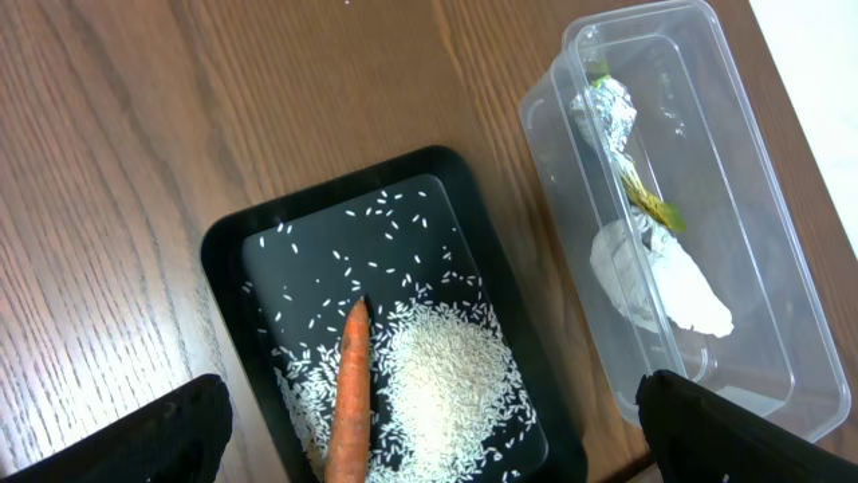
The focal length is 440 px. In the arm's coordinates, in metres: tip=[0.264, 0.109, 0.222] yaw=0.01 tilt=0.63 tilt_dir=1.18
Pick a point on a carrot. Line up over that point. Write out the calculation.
Carrot: pixel (350, 434)
Where the gripper would land: (341, 325)
Offset right in the image ≈ 0.006 m
Offset up in the image ≈ -0.070 m
Image right, in the arm's axes = (cos(yaw), sin(yaw)) = (cos(0.01), sin(0.01)) = (1.000, 0.010)
Image up, in the arm's axes = (-sin(yaw), cos(yaw)) = (-0.010, 1.000)
Move = offset right × image right + offset up × image up = 0.006 × (1.000, 0.010) + (-0.070) × (-0.010, 1.000) = (0.007, -0.070) m
New position = tip + move = (0.264, 0.109) + (0.007, -0.070) = (0.271, 0.039) m
Distance to move = √(0.007² + (-0.070)²) = 0.070 m
Lined up before moving (within 0.02 m)? 0.070 ≥ 0.02, so no
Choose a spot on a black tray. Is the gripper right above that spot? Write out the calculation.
Black tray: pixel (431, 172)
Where the gripper would land: (341, 325)
Offset right in the image ≈ 0.063 m
Offset up in the image ≈ 0.115 m
Image right, in the arm's axes = (cos(yaw), sin(yaw)) = (cos(0.01), sin(0.01)) = (1.000, 0.010)
Image up, in the arm's axes = (-sin(yaw), cos(yaw)) = (-0.010, 1.000)
Move = offset right × image right + offset up × image up = 0.063 × (1.000, 0.010) + 0.115 × (-0.010, 1.000) = (0.062, 0.116) m
New position = tip + move = (0.264, 0.109) + (0.062, 0.116) = (0.326, 0.225) m
Distance to move = √(0.062² + 0.116²) = 0.132 m
Lined up (within 0.02 m)? 0.132 ≥ 0.02, so no
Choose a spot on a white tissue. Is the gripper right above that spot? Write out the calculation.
White tissue: pixel (695, 309)
Where the gripper would land: (341, 325)
Offset right in the image ≈ 0.271 m
Offset up in the image ≈ 0.012 m
Image right, in the arm's axes = (cos(yaw), sin(yaw)) = (cos(0.01), sin(0.01)) = (1.000, 0.010)
Image up, in the arm's axes = (-sin(yaw), cos(yaw)) = (-0.010, 1.000)
Move = offset right × image right + offset up × image up = 0.271 × (1.000, 0.010) + 0.012 × (-0.010, 1.000) = (0.271, 0.015) m
New position = tip + move = (0.264, 0.109) + (0.271, 0.015) = (0.535, 0.124) m
Distance to move = √(0.271² + 0.015²) = 0.271 m
Lined up (within 0.02 m)? 0.271 ≥ 0.02, so no
